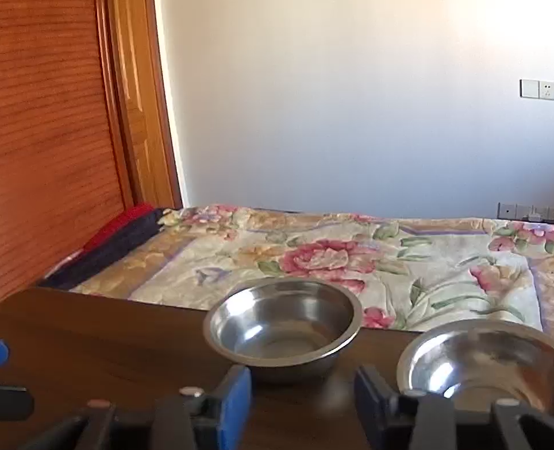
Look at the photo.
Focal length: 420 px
which is deeper the spot at pixel [109, 368] or the shallower bowl seen at [489, 372] the spot at pixel [109, 368]
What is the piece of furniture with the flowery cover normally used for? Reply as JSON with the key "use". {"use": "sleeping or resting"}
From the camera, how far is the spot at pixel [470, 95]? 172.2 cm
Range to the deeper bowl seen at [284, 328]? 37.5 cm
What distance is the spot at pixel [266, 78] from the camera at? 209.5 cm
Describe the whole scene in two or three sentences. Two shiny metal bowls sit on a dark brown wooden table, with dark gripper parts showing along the bottom edge of the view. Behind the table is a bed with a floral cover, next to a pale wall with sockets or switches on it. Reddish-brown slatted woodwork and a lighter wooden door or panel stand on the left.
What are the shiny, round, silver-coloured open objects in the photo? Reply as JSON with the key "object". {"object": "metal bowls"}
